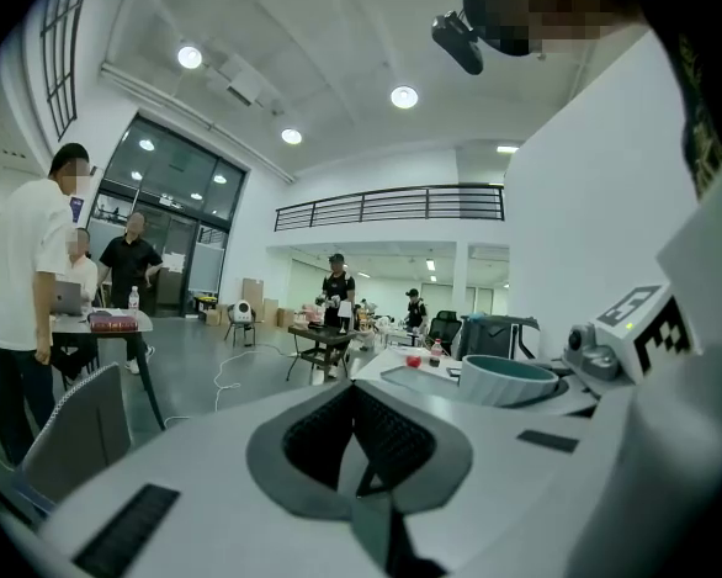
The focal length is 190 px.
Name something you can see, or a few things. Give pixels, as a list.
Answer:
- cup (509, 380)

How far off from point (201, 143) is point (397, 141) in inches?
195.58

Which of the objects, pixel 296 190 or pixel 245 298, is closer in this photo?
pixel 245 298

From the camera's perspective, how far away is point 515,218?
2.46 metres

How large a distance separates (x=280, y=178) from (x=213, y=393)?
6337 mm

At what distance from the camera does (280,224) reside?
534.4 cm

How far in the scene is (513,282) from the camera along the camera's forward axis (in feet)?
8.50

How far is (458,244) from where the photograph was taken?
10.446 feet

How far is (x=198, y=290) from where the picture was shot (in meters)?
3.83

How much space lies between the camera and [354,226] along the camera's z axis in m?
4.10

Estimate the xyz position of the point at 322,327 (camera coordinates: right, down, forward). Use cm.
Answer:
(-46.6, 46.3, 218.6)

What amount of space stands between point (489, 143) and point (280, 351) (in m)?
6.11

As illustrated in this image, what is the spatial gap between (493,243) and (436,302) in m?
3.50

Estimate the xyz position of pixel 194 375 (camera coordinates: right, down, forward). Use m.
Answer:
(-1.801, 0.948, 1.476)

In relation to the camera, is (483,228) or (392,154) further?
(392,154)

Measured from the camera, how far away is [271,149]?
4336mm

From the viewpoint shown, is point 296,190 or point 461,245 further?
point 296,190

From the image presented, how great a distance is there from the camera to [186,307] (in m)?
3.55
